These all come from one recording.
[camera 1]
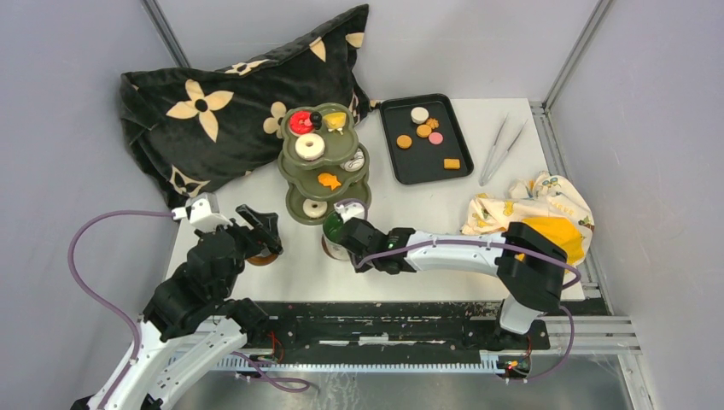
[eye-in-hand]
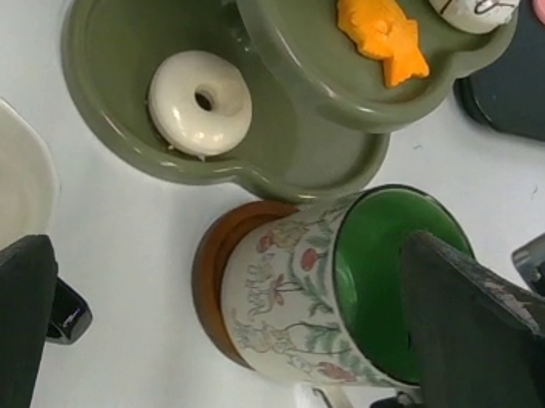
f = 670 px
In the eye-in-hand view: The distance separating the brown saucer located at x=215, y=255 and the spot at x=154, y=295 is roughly 4.5 cm.
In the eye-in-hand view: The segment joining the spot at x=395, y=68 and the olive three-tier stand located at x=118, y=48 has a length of 17.7 cm.
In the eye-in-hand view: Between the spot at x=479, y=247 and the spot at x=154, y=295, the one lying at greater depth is the spot at x=479, y=247.
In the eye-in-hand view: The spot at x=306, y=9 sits 32.6 cm from the camera.
